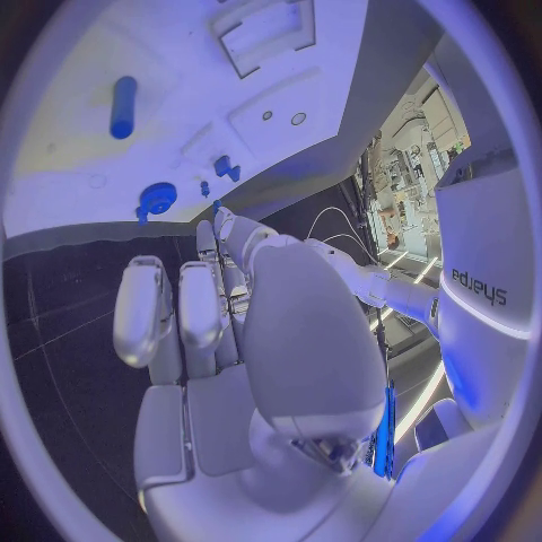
Prompt: What depth does the camera see the point at (x=360, y=293) at in cm?
Response: 42.7 cm

Prompt: The point at (x=199, y=145) nearer to the lens than the point at (x=347, y=217)?
Response: yep

Prompt: Say how far the point at (x=151, y=232) is from the point at (x=360, y=293). Answer in cm.
Response: 61.2 cm

